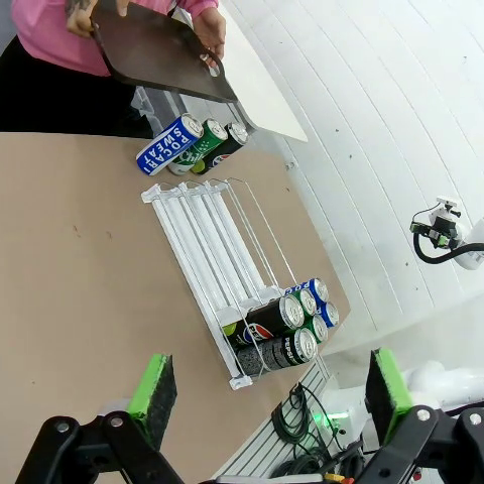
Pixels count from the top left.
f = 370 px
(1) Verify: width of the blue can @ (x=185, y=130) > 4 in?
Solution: No
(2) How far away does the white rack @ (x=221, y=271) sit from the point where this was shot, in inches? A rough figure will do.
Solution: 28 in
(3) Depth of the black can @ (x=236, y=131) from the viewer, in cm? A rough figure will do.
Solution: 71 cm
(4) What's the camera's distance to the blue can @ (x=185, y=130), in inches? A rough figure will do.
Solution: 24 in
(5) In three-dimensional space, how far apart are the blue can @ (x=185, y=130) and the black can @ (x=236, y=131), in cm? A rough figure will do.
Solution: 15 cm
